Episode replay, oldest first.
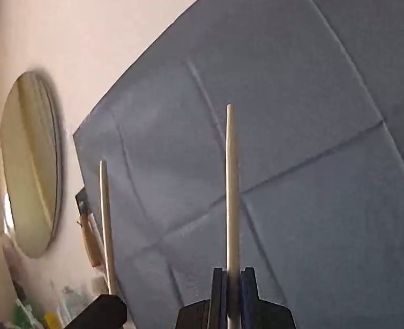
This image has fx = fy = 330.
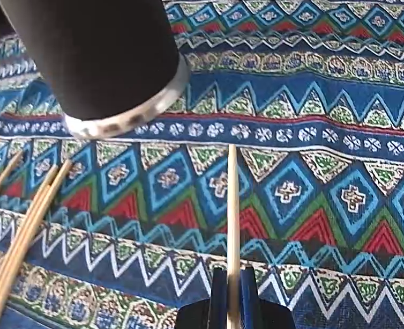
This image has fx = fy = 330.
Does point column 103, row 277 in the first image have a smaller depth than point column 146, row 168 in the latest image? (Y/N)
N
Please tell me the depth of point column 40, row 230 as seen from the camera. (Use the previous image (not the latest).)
0.886 meters
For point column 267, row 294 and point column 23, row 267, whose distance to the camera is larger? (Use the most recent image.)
Point column 23, row 267
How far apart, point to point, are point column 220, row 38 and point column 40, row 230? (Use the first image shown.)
0.763 meters
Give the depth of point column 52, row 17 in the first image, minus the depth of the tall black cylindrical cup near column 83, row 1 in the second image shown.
0.686 meters
